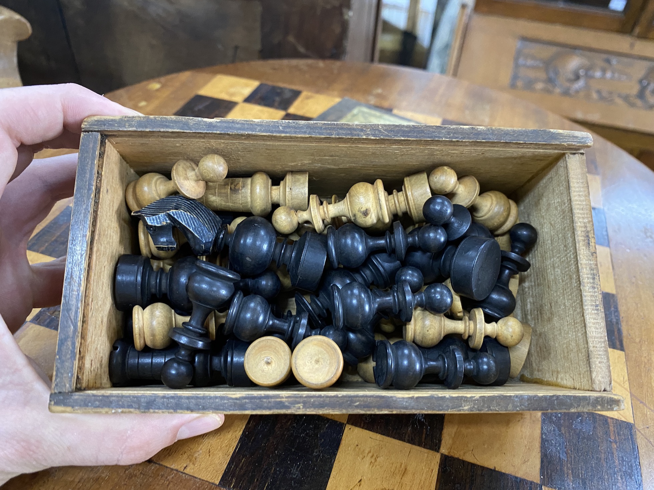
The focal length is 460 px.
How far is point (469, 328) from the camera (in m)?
0.190
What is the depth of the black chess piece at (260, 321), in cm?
17.8
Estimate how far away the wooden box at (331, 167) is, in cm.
18.7
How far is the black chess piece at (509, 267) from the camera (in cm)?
20.6
